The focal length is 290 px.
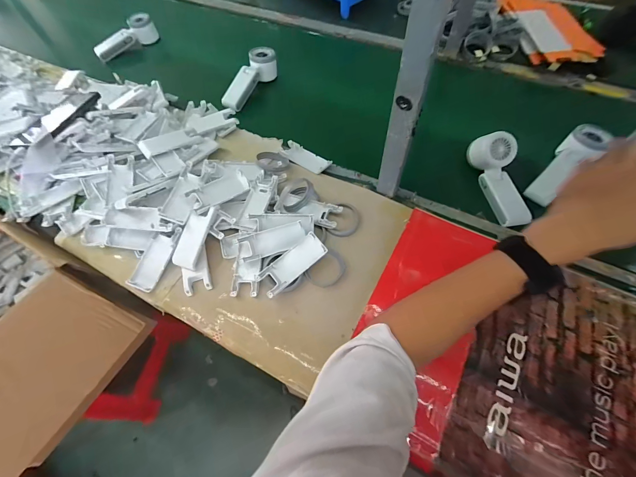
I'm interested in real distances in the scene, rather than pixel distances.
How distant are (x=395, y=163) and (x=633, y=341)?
376 millimetres

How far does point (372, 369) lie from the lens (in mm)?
257

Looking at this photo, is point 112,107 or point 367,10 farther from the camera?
point 367,10

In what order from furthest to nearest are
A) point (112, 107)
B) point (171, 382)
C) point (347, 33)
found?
point (171, 382), point (347, 33), point (112, 107)

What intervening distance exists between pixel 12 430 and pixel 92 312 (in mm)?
180

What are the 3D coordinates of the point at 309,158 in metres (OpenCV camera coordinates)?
(-0.016, -0.148, 0.534)

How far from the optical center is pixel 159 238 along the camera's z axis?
0.445 metres

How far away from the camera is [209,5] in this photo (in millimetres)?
854

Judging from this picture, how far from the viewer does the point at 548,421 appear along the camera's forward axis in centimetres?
33.2

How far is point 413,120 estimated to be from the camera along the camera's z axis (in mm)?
351

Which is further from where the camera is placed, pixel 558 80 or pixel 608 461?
pixel 558 80

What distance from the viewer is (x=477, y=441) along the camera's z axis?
12.97 inches

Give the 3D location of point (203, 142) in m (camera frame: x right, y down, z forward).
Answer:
(-0.211, -0.177, 0.530)

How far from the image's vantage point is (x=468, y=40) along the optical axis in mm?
659

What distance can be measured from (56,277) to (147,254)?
0.135 metres

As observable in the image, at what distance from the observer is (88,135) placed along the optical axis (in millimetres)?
534

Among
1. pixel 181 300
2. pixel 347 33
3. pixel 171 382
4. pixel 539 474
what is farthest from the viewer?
pixel 171 382

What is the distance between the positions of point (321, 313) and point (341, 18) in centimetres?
79.5

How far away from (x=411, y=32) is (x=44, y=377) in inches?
25.61

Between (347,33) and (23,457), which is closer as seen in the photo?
(23,457)

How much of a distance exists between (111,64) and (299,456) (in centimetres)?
99.6

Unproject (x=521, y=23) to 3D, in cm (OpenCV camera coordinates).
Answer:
(46.0, -48.7, 65.0)

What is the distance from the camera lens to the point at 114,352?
1.612 ft
